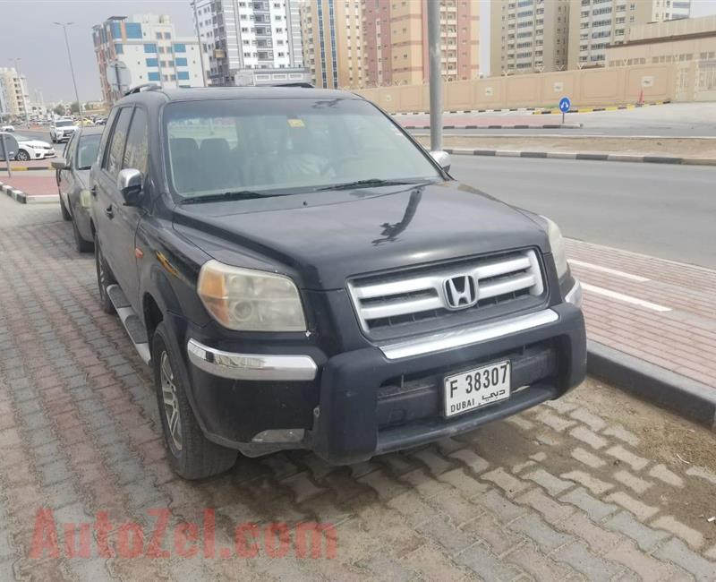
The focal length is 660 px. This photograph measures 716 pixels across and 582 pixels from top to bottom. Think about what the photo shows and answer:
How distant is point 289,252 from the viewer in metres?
2.62

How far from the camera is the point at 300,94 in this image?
4.14 m

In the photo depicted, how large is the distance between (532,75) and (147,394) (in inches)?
1838

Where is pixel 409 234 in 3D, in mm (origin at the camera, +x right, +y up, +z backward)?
(216, 239, -2787)

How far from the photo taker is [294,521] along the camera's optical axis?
2.88 metres

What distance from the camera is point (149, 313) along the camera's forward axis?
346cm

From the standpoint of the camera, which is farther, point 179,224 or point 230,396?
point 179,224

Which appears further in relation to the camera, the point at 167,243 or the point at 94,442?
the point at 94,442

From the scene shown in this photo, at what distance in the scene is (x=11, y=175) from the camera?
2053 cm

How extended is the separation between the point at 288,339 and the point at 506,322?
925mm

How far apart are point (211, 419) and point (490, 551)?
1227mm

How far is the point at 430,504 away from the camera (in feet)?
9.70

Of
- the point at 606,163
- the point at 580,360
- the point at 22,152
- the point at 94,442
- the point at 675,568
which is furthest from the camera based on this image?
the point at 22,152

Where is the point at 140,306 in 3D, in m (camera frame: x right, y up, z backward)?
(-1.20, -0.09, -3.68)

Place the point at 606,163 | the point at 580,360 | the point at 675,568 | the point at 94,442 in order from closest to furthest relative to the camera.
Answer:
the point at 675,568
the point at 580,360
the point at 94,442
the point at 606,163

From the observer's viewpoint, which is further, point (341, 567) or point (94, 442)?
point (94, 442)

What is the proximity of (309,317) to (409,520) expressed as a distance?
1020mm

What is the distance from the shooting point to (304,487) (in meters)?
3.14

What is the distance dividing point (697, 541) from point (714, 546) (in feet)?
0.20

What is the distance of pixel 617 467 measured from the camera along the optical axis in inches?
126

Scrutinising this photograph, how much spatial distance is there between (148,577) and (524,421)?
2113 mm

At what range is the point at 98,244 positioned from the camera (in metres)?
5.93

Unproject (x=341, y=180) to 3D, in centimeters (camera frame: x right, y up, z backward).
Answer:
(-9, 62, -372)
